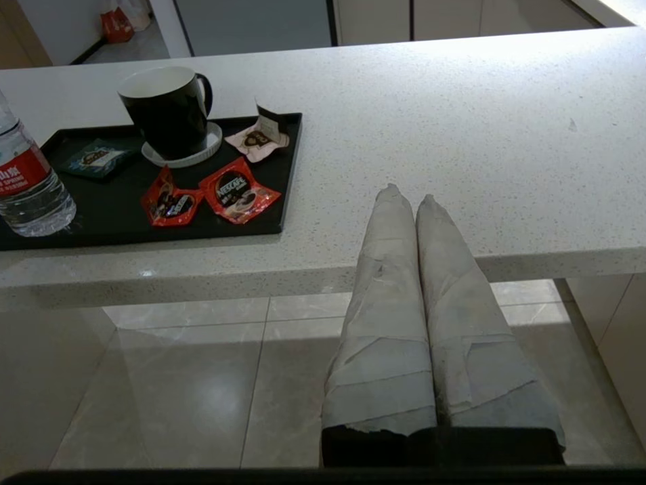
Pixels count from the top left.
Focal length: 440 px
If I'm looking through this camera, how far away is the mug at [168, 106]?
Around 48.7 centimeters.
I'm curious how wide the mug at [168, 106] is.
Around 10.5 centimeters.
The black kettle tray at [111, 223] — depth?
Around 45.4 centimeters.
